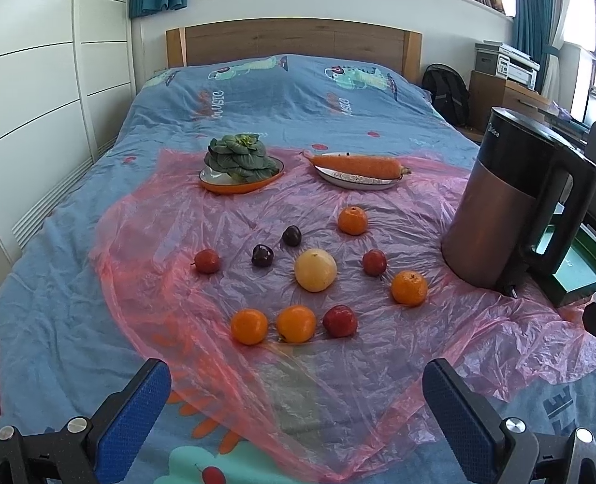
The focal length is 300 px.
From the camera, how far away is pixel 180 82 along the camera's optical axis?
1128mm

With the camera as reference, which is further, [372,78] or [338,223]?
[372,78]

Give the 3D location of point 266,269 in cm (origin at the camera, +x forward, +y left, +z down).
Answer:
(37.1, 3.9, 3.5)

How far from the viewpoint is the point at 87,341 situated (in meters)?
0.269

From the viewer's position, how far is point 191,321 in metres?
0.289

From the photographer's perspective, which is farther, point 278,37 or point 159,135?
point 278,37

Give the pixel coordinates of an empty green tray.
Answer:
[582,268]

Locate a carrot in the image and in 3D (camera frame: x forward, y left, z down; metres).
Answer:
[357, 169], at (0.579, -0.120, -0.147)

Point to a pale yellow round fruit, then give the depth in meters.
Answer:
[315, 269], 0.340 meters

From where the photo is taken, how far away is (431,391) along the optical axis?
0.309 feet

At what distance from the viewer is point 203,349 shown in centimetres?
26.5

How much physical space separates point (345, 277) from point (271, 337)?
0.124 m

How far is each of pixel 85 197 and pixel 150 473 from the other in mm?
610

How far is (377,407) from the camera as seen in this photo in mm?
225

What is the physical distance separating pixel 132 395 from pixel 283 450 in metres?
0.174

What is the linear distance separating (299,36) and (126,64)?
3.464 feet

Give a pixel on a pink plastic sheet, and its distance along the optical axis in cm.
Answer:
[341, 384], 24.5 cm

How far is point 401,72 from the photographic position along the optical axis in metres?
1.588

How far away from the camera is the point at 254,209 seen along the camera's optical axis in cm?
47.6

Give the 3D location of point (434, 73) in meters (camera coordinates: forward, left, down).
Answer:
(1.553, -0.870, -1.114)

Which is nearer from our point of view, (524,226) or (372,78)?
(524,226)

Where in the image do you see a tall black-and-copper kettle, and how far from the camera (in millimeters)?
(515, 210), 290 millimeters
